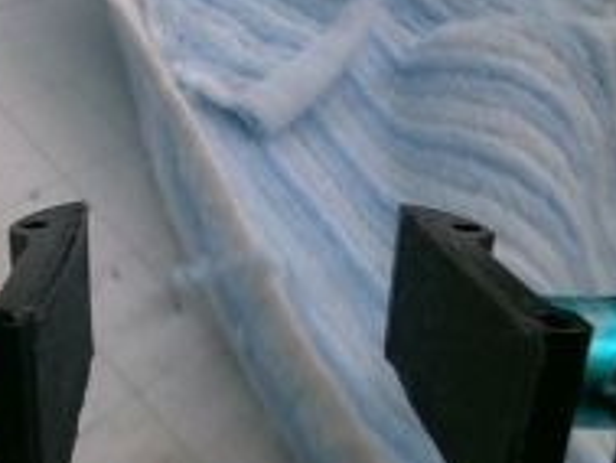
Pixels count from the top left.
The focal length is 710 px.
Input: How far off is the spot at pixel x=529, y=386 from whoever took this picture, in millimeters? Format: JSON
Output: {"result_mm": 74}
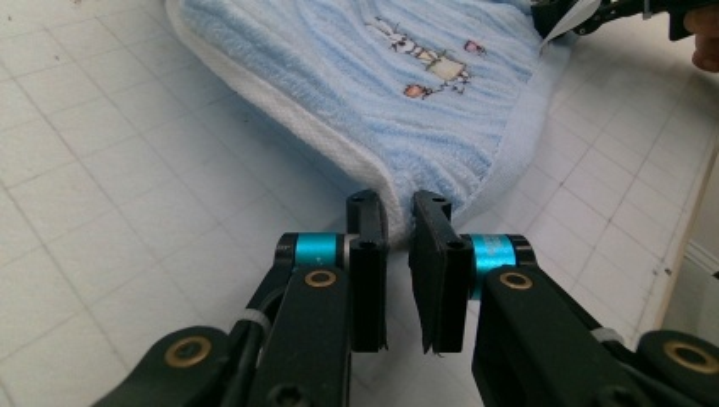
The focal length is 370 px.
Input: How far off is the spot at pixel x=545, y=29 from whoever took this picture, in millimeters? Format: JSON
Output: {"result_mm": 226}
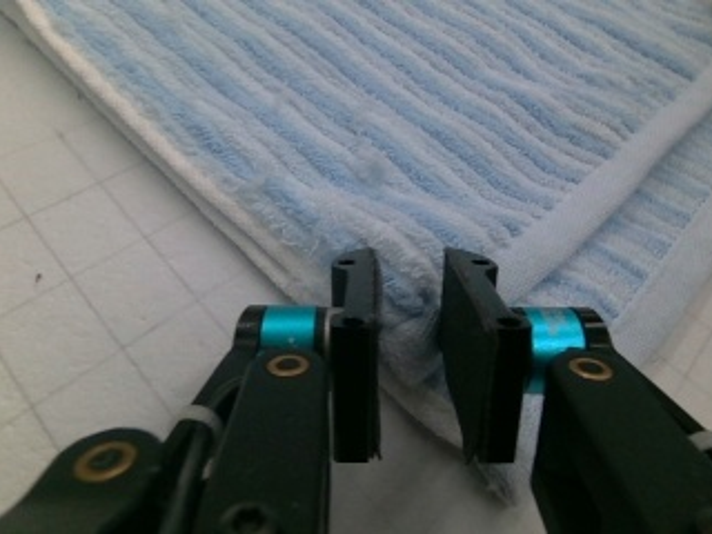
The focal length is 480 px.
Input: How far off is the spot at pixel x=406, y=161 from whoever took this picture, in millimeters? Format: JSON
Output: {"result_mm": 150}
